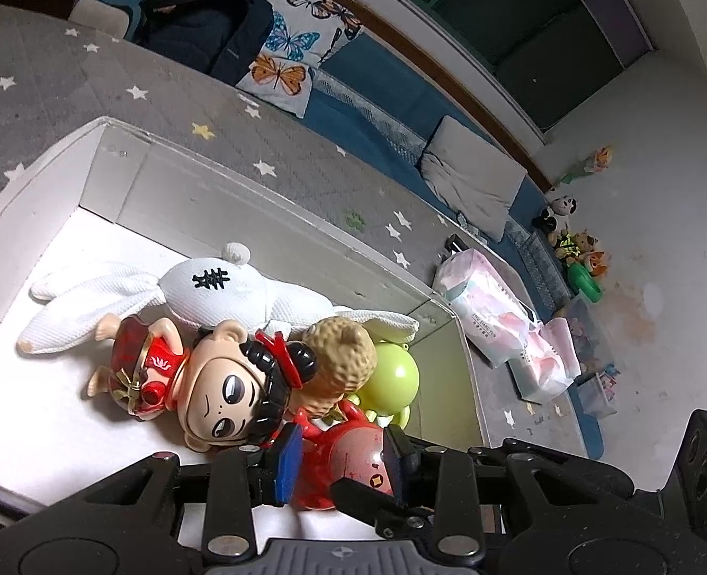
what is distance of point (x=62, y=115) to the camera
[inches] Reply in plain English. Around 9.4 inches.
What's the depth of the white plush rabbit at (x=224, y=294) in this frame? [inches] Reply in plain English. It's roughly 7.4 inches from the lens.
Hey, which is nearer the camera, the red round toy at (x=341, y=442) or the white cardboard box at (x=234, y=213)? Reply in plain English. The red round toy, it seems.
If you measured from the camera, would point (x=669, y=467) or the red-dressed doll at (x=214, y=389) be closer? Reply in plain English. The red-dressed doll at (x=214, y=389) is the nearer one.
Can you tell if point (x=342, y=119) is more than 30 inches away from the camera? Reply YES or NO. YES
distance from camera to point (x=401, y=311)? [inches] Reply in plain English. Approximately 11.5 inches.
